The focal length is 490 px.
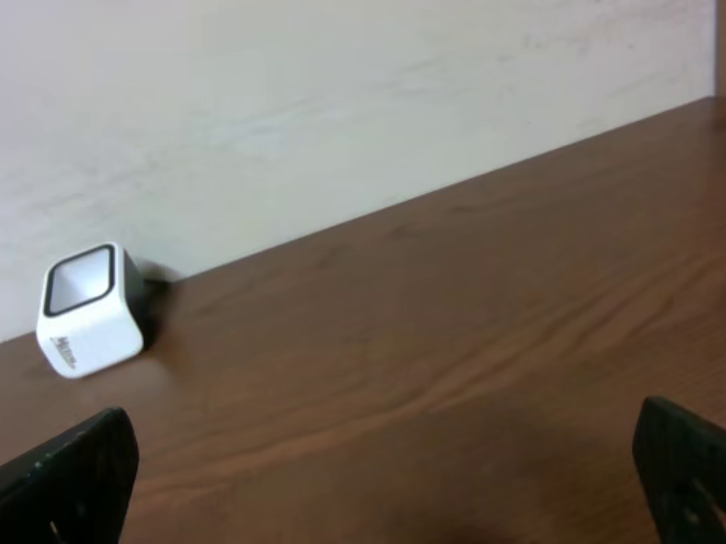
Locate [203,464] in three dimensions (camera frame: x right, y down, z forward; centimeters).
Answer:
(-11.0, 13.3, 34.2)

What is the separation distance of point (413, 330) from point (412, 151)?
26.7cm

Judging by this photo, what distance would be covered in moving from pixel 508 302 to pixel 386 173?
26.3 centimetres

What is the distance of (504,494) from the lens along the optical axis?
0.836ft

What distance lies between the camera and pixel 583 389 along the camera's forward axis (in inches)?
11.54

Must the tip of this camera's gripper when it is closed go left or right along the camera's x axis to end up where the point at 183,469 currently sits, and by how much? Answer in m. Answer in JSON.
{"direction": "left", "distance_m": 0.127}

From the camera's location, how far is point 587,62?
1.830 feet

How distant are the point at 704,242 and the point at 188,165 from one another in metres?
0.504

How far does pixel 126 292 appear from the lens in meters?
0.490

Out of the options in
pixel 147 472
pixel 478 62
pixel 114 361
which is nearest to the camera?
pixel 147 472

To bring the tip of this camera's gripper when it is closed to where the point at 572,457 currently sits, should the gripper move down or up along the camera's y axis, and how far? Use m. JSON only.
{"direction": "down", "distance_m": 0.065}

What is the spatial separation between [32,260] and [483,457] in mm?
558

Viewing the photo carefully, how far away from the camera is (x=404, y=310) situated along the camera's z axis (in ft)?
1.368

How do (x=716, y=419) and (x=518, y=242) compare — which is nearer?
(x=716, y=419)

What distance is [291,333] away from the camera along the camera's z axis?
1.448 feet

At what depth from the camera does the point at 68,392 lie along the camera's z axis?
47.5 cm

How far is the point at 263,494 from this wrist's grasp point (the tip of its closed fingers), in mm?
242

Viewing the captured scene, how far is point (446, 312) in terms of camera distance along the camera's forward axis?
39.8 cm

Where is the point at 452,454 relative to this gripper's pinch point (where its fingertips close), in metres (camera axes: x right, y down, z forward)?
(0.050, 0.072, 0.190)

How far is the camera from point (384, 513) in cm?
26.7

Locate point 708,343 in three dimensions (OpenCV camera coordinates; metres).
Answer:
(0.212, 0.044, 0.292)

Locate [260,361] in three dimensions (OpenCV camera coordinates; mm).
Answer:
(-86, 76, 420)

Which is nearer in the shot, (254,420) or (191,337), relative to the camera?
(254,420)

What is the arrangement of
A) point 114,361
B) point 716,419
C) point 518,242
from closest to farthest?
point 716,419 < point 518,242 < point 114,361

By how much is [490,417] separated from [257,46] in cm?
42.7

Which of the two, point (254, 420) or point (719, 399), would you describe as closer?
point (719, 399)

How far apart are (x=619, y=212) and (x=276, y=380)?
33.9cm
